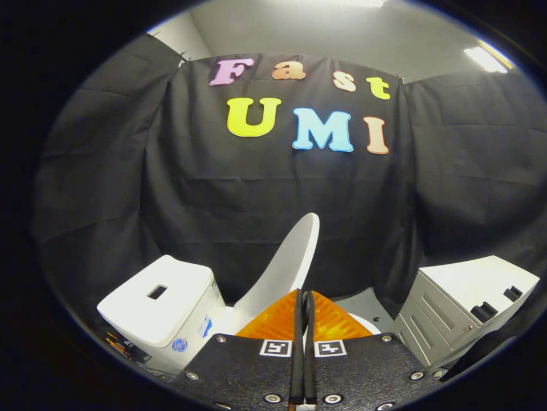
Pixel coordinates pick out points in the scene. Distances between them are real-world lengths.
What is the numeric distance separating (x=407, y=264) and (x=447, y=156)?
0.874 meters

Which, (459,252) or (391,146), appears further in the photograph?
(391,146)

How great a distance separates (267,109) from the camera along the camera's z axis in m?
0.917

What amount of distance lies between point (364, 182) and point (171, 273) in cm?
108.9

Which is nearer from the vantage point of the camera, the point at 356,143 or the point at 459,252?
the point at 459,252

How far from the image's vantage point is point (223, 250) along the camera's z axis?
102.5 centimetres

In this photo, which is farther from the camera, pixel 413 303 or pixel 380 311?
pixel 380 311

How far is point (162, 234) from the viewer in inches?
35.80

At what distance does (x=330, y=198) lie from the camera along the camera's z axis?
100.7 cm

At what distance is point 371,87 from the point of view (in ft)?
2.997

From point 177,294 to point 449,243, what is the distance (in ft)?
4.002

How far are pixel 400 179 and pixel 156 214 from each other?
1528 millimetres

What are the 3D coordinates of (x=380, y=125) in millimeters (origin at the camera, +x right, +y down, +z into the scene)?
(668, -617, 942)

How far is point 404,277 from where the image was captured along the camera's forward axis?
96.4 cm

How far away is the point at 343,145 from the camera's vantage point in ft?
3.116

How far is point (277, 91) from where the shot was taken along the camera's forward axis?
90.8 cm

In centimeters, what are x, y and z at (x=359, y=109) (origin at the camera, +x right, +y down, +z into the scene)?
(51.4, -72.2, 93.1)

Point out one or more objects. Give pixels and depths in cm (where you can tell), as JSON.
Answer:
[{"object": "black cloth wall", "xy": [281, 194], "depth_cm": 98.4}, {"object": "white drawer cabinet", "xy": [452, 308]}, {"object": "white plastic toilet lid", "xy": [287, 265]}, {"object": "white rectangular toilet tank", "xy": [158, 308]}]
